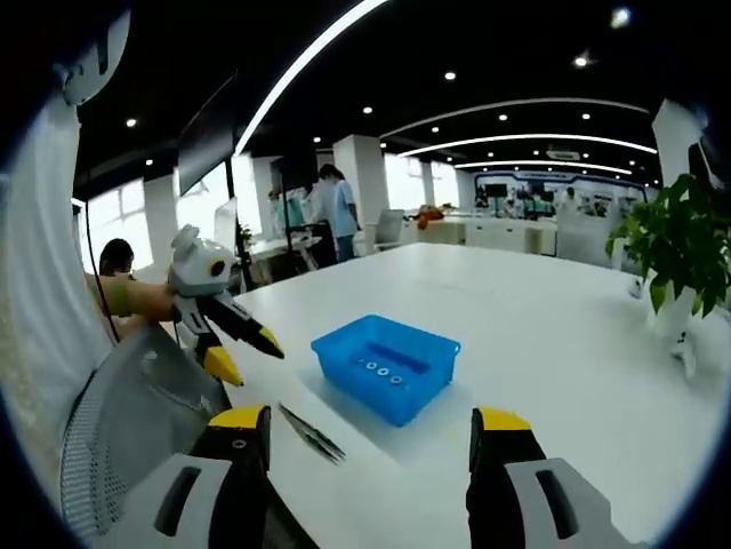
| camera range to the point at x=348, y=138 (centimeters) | 353 |
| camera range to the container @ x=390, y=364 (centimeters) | 34 |
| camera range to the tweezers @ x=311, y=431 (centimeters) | 23 |
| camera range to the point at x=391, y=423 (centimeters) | 24 |
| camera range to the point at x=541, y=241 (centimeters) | 294 |
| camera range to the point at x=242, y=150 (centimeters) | 331 |
